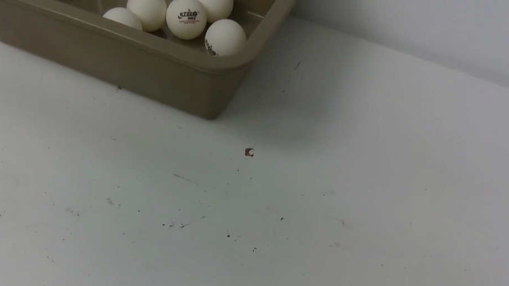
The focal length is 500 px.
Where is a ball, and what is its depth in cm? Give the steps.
Position in the image: (186, 17)
Opposite edges: (166, 20), (206, 20)
Span in pixels = 206 - 166 = 40 px
Actual span ≈ 3.9 cm
Distance = focal length × actual span / span in pixels = 500 × 3.9 / 40 = 48.8 cm
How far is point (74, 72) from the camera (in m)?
0.477
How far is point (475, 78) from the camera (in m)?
0.521
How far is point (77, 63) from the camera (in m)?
0.461
